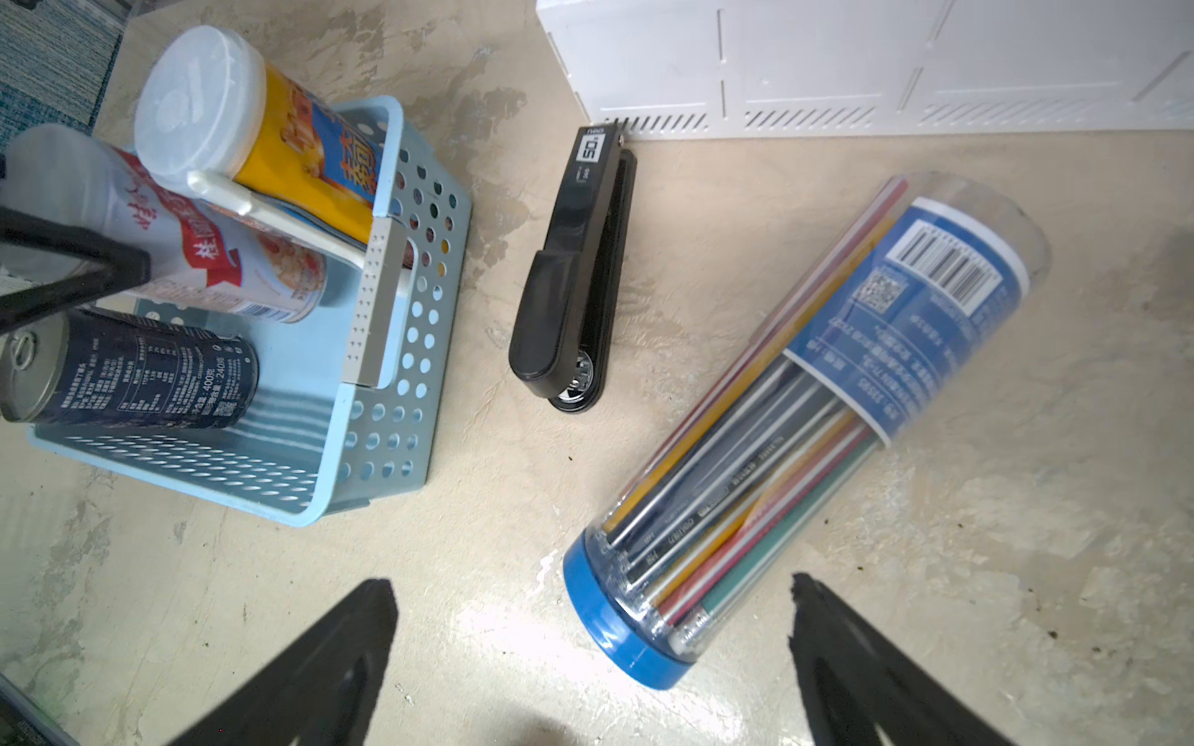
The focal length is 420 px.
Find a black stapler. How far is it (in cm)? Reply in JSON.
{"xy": [561, 335], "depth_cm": 19.6}
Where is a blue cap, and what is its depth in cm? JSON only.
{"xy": [653, 669], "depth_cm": 15.8}
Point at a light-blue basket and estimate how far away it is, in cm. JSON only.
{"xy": [329, 444], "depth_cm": 19.9}
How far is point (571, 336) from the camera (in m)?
0.20
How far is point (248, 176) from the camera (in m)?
0.17
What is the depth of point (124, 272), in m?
0.20
